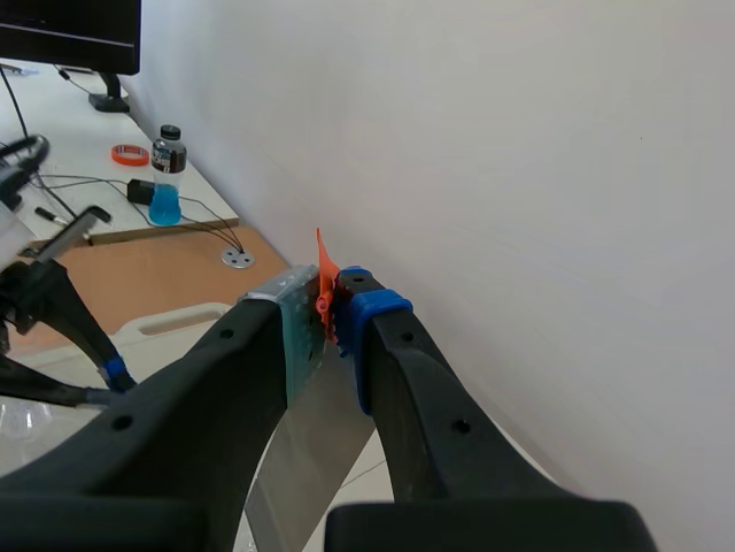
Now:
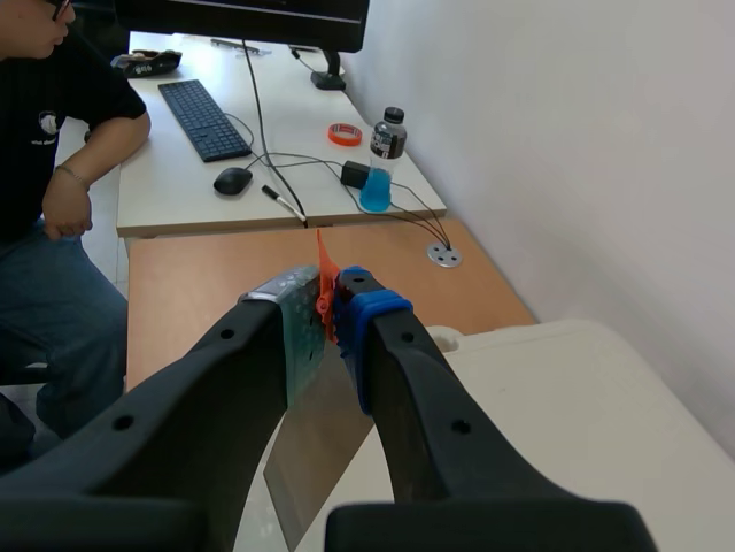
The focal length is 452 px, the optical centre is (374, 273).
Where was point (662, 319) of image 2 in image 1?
[403, 279]
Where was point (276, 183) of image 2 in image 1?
[51, 204]
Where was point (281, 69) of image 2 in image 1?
[54, 91]
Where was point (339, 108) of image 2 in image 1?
[123, 130]
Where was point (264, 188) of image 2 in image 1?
[38, 209]
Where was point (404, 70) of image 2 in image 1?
[186, 93]
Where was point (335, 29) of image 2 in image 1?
[108, 51]
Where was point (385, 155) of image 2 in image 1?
[166, 170]
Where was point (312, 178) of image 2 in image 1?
[95, 198]
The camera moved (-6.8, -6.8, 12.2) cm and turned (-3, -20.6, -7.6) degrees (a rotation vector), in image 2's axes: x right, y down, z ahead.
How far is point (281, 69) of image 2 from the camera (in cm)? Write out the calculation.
Match in image 1: (54, 91)
Lens distortion: small
Corrected for the turn = (54, 91) rotated by (3, 20.6, 7.6) degrees = (274, 67)
Disparity in x = 274 − 281 = -7 px, too small to triangulate
Estimated depth ≈ 146.6 cm
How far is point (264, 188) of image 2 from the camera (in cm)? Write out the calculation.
Match in image 1: (38, 209)
Lens distortion: small
Corrected for the turn = (38, 209) rotated by (3, 20.6, 7.6) degrees = (252, 169)
Disparity in y = 169 − 188 = -19 px
Pixels from centre = 169 − 273 = -104 px
Depth = (focal length × move down − pixels from centre × move ahead) / disparity = (452 × (-6.8) − (-104) × 12.2) / (-19) = (-3073.6 − (-1268.8)) / (-19) = -1804.8 / (-19) = 95.0 cm
